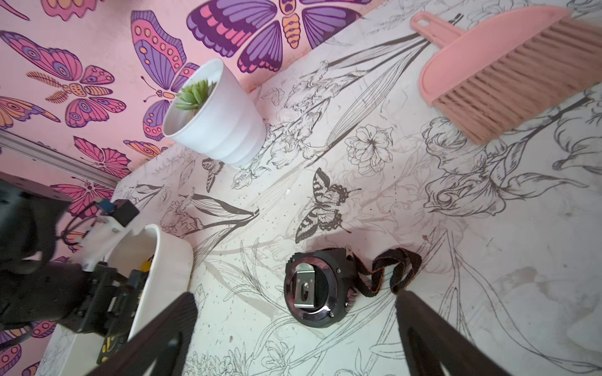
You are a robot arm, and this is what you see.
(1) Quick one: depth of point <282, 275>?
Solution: About 240 mm from the camera.
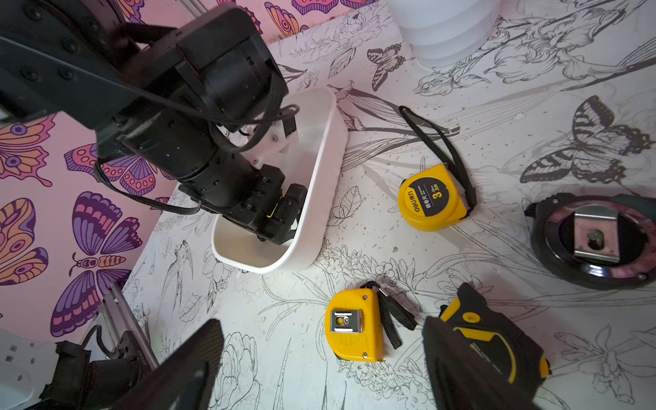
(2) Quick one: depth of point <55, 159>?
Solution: About 509 mm from the camera.
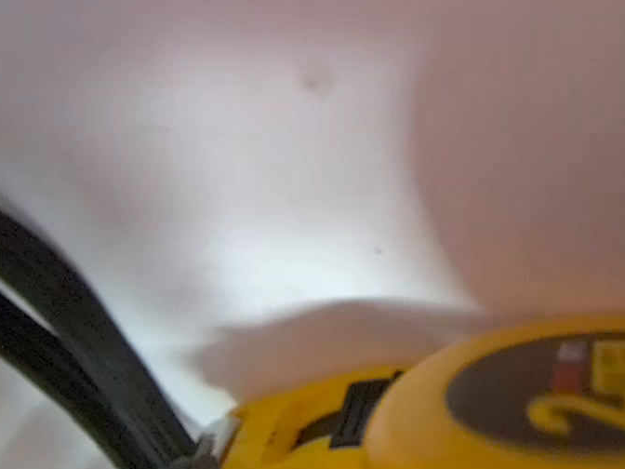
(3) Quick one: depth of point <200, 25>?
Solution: About 81 mm from the camera.
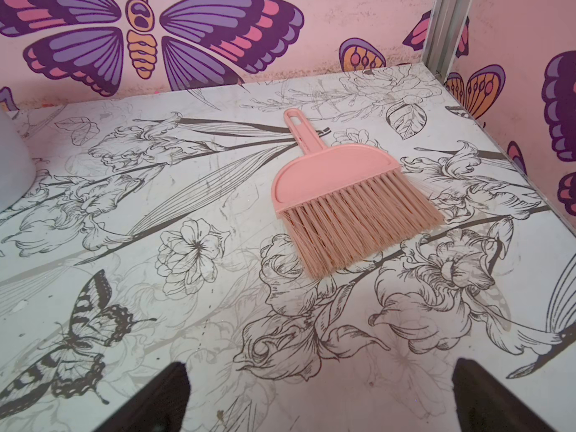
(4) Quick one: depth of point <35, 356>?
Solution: About 193 mm from the camera.
